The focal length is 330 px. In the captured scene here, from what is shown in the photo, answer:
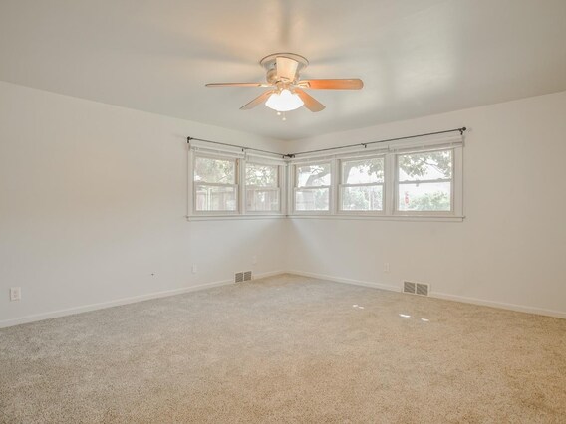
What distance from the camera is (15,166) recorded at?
11.0ft

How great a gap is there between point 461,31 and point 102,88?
3.28 metres

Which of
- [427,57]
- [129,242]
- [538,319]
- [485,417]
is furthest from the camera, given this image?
[129,242]

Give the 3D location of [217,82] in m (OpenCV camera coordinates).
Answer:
(-0.62, -1.25, 3.21)

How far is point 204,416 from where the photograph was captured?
183 centimetres

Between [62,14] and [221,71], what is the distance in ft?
3.89

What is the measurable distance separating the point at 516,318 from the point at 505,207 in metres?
1.24

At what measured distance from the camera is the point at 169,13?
6.95ft

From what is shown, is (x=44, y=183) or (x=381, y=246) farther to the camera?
(x=381, y=246)

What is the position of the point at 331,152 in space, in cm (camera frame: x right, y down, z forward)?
(79, -97, 545)

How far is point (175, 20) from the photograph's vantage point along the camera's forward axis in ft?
7.20

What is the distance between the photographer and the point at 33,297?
3.44 meters

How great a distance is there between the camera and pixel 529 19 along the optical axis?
7.05ft

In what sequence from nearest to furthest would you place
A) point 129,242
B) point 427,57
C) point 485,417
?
point 485,417 → point 427,57 → point 129,242

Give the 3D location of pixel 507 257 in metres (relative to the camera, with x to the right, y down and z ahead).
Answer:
(2.60, 0.52, 3.83)

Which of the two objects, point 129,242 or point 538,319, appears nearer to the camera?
point 538,319

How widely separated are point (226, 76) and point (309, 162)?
298 centimetres

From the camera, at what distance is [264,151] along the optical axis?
574 cm

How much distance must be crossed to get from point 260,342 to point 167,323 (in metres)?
1.08

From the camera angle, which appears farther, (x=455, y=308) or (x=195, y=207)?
(x=195, y=207)

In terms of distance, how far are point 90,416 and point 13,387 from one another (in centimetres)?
71

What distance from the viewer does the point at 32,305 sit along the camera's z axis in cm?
344

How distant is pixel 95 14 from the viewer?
214 cm
